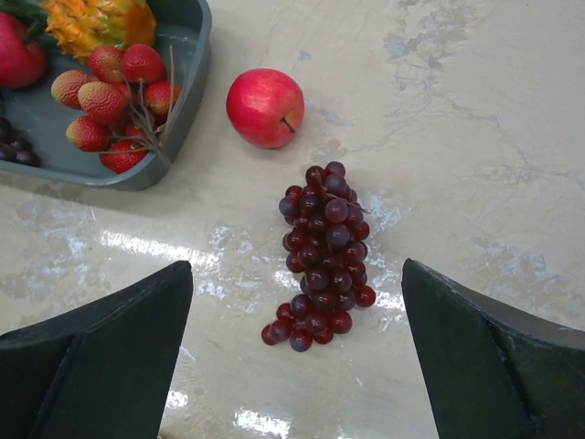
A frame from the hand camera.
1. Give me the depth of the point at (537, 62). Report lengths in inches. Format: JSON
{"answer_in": 16.3}
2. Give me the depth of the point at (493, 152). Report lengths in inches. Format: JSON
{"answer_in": 15.2}
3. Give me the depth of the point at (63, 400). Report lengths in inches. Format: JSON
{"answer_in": 2.7}
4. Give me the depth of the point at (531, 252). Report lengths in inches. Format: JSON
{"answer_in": 14.0}
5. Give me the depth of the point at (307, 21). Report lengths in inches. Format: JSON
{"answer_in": 17.8}
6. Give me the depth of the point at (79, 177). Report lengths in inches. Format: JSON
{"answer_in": 13.4}
